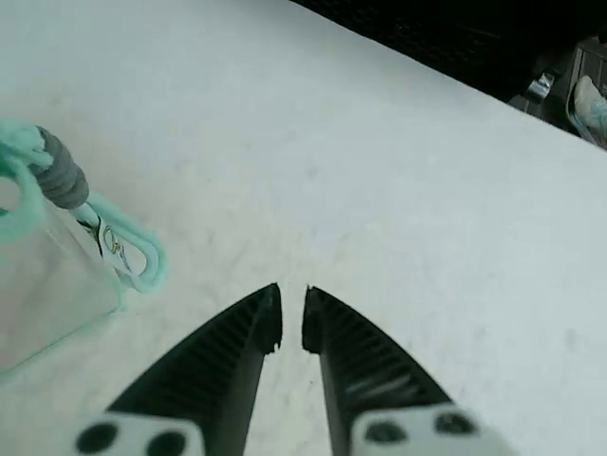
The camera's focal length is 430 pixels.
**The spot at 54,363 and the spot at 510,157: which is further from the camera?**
The spot at 510,157.

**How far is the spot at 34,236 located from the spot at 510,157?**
Approx. 405 mm.

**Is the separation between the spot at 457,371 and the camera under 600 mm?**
Yes.

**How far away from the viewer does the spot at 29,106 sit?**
Approx. 340 mm.

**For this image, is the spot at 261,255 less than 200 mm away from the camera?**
No.

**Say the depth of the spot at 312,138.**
Approx. 376 mm.

